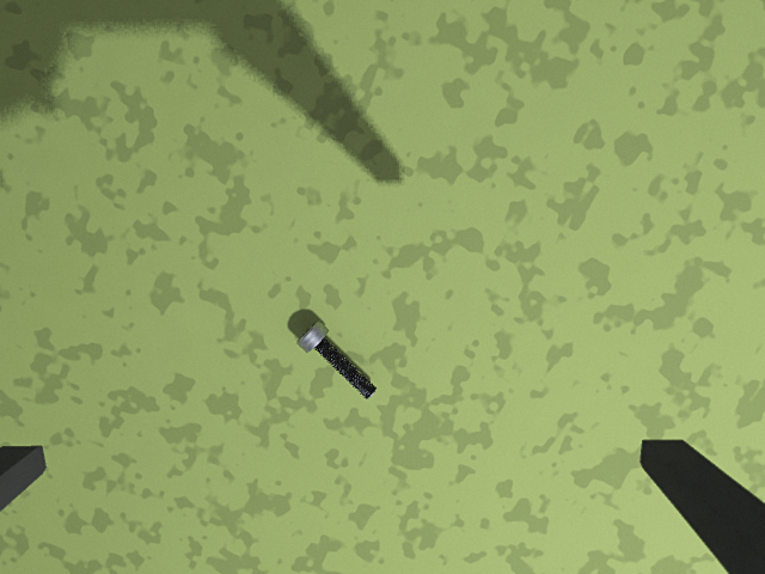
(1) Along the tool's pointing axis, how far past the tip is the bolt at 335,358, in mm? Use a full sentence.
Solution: The forward offset of the bolt at 335,358 from the gripper's fingertips along the approach axis is 89mm.
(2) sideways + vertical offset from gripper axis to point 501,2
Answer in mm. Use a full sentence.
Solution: To center point 501,2 on the tool axis, the gripper moves 45mm to the right and 103mm up.
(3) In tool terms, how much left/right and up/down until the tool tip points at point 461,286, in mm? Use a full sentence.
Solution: Along its own axes, the gripper should go toward point 461,286 by 35mm to the right and 9mm up.
